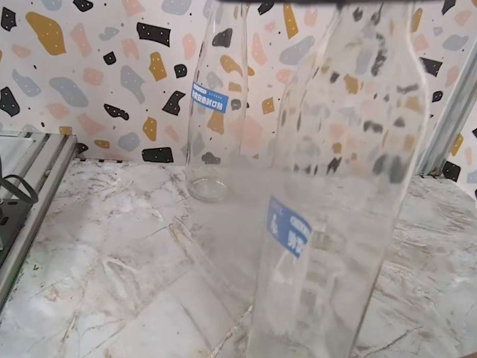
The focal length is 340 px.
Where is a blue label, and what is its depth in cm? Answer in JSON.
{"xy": [208, 98], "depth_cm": 41.8}
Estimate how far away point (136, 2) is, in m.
0.52
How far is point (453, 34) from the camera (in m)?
0.61
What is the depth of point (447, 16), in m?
0.58
